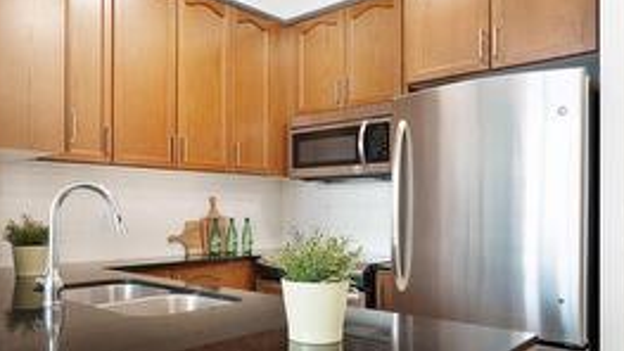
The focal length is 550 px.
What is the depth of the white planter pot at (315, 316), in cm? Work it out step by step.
Endpoints: (282, 298), (347, 298)
True size ≈ 12.6 cm
Size in pixels = 347 − 282 = 65 px
Distance = focal length × true size ÷ size in pixels = 550 × 12.6 ÷ 65 = 106.6 cm
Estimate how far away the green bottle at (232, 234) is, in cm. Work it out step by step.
Endpoints: (232, 217), (232, 256)
True size ≈ 25.2 cm
Size in pixels = 256 − 217 = 39 px
Distance = focal length × true size ÷ size in pixels = 550 × 25.2 ÷ 39 = 355.4 cm
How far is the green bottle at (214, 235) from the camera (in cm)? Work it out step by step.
Endpoints: (215, 218), (215, 256)
True size ≈ 23.8 cm
Size in pixels = 256 − 218 = 38 px
Distance = focal length × true size ÷ size in pixels = 550 × 23.8 ÷ 38 = 344.5 cm
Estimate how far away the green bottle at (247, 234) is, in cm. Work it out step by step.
Endpoints: (246, 217), (248, 256)
True size ≈ 25.1 cm
Size in pixels = √((248 − 246)² + (256 − 217)²) = 39 px
Distance = focal length × true size ÷ size in pixels = 550 × 25.1 ÷ 39 = 354.0 cm
